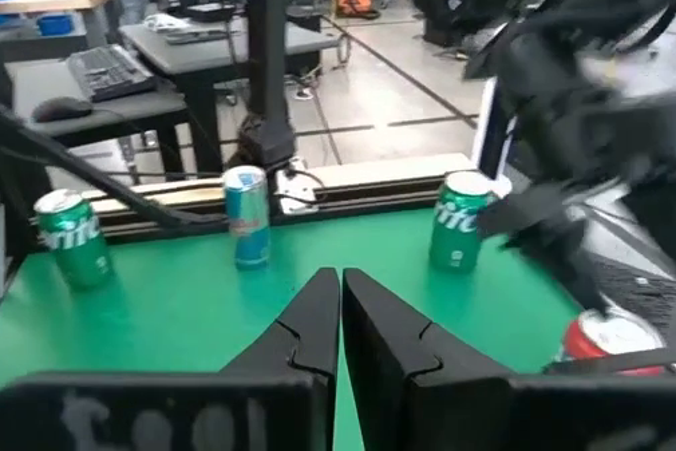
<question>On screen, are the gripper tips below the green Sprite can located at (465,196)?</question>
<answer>yes</answer>
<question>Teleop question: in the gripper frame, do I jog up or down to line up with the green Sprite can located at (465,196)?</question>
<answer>down</answer>
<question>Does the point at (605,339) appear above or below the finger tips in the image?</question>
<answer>below</answer>
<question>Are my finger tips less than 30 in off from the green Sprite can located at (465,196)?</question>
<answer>yes</answer>
